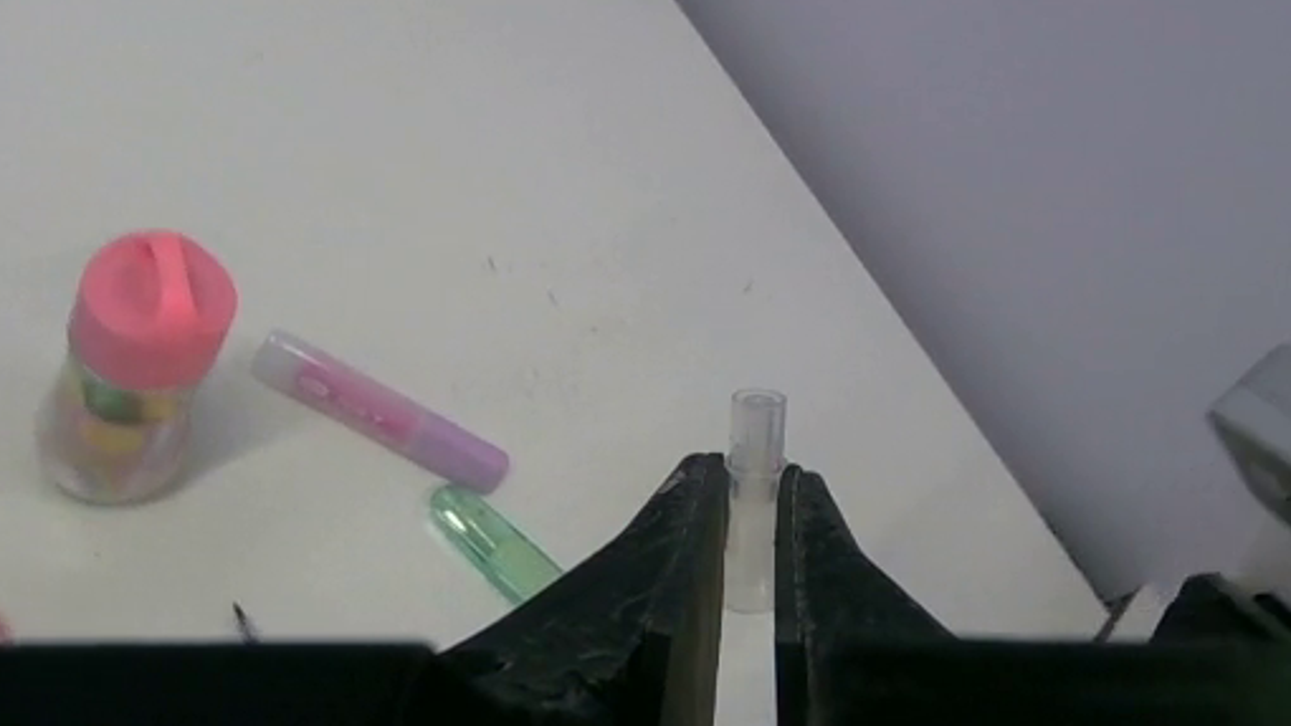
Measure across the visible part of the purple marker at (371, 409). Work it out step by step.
Real span: about 11.7 cm
Endpoints: (258, 349), (502, 478)
Span in pixels = sqrt((502 - 258)^2 + (478 - 349)^2) = 276 px
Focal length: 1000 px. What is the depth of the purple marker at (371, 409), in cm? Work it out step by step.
Distance from the camera = focal length * real span / span in pixels = 1000 * 11.7 / 276 = 42.4 cm
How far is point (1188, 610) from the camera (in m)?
0.22
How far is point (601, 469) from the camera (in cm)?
51.5
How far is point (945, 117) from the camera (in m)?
0.71
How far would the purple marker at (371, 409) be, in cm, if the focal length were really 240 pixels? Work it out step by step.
Distance from the camera = focal length * real span / span in pixels = 240 * 11.7 / 276 = 10.2 cm
